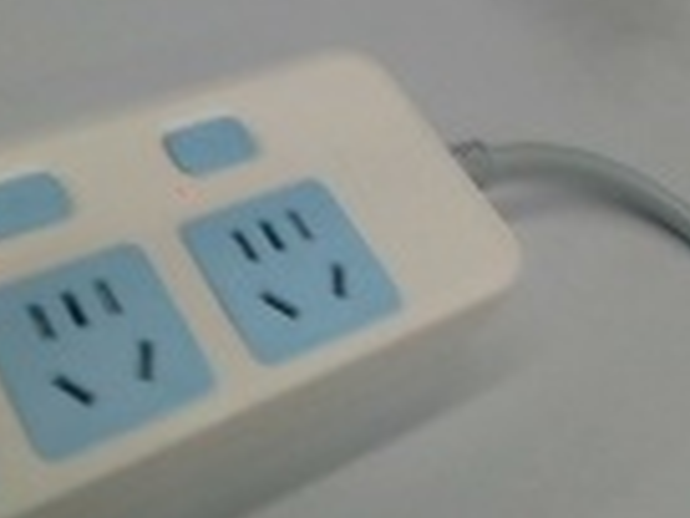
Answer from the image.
**If I'm looking through this camera, how far away is point (327, 114) (inches)?**
around 9.5 in

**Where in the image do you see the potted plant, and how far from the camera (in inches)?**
not in view

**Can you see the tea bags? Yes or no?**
no

**distance from the strip at pixel (251, 292) to point (362, 104) (inches)?**
around 2.3 in

